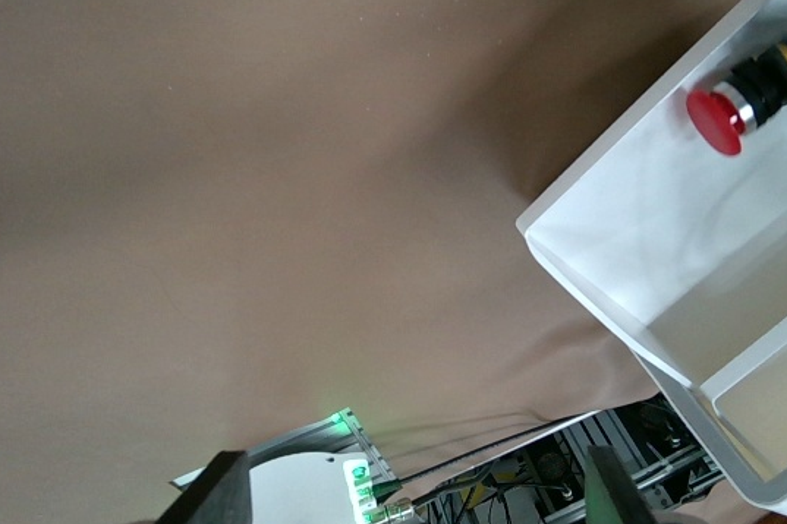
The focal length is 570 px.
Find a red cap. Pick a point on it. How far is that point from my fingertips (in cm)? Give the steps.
Where the fingertips would meet: pixel (421, 460), depth: about 16.4 cm
Red cap: pixel (714, 116), depth: about 28.9 cm
Ahead = object depth - fingertip depth = 28.9 - 16.4 = 12.5 cm
Right of the fingertips: about 14.2 cm
Down from the fingertips: about -12.9 cm
Distance = sqrt(ahead^2 + right^2 + down^2) = sqrt(12.5^2 + 14.2^2 + (-12.9)^2) = 22.9 cm
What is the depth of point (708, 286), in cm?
38.9
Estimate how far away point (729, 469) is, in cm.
31.3
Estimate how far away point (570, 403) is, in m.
0.78
